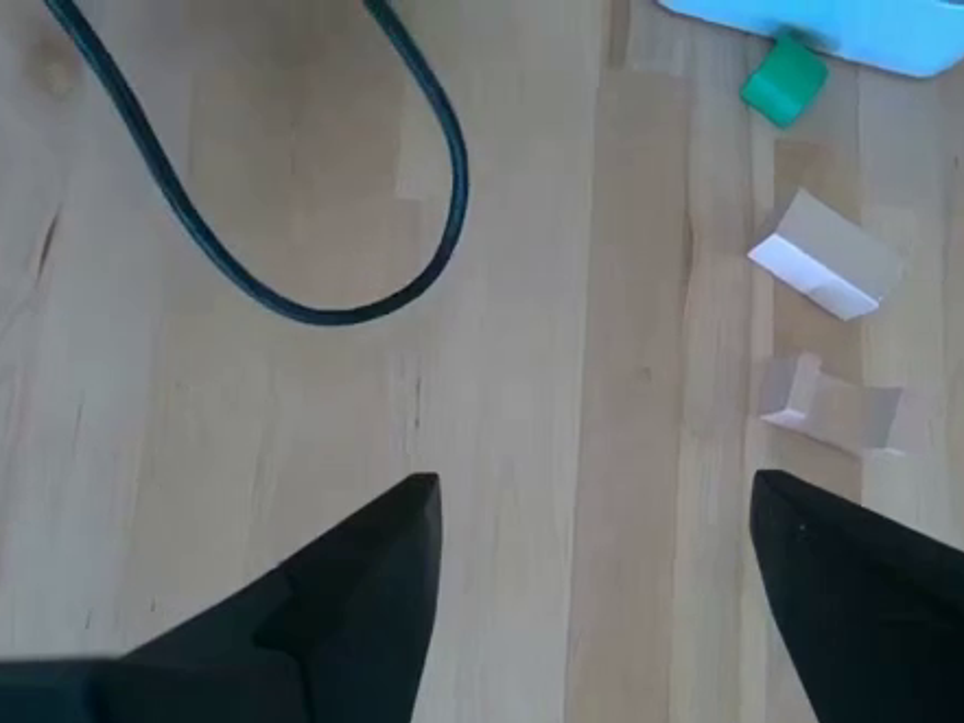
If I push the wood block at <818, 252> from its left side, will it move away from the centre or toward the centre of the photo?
Away from the centre
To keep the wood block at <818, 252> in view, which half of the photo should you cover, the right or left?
Left
